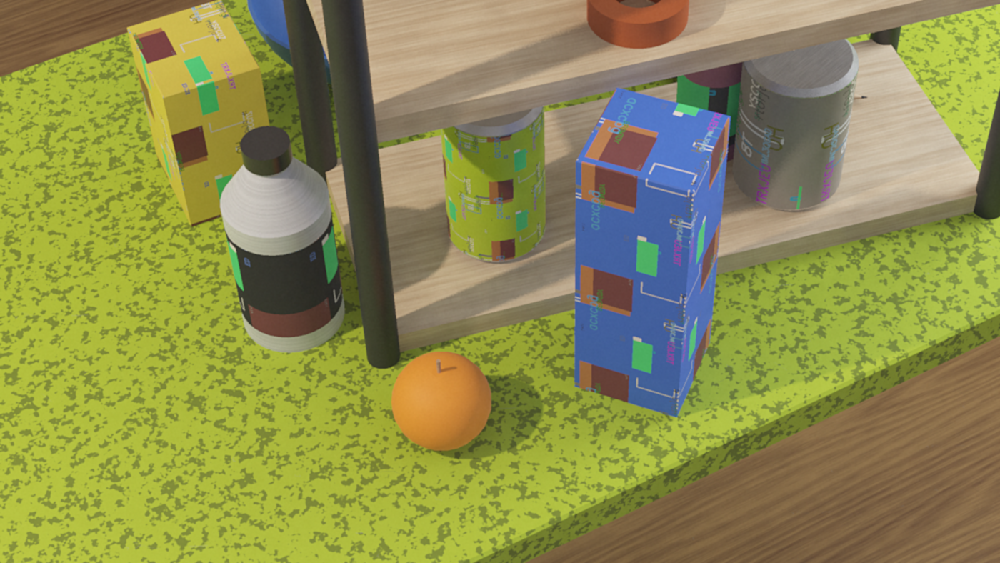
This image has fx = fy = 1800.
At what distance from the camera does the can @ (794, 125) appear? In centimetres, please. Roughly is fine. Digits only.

115

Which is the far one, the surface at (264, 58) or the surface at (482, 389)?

surface at (264, 58)

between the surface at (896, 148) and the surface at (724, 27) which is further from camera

surface at (896, 148)

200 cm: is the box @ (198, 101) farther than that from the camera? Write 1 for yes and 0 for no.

0

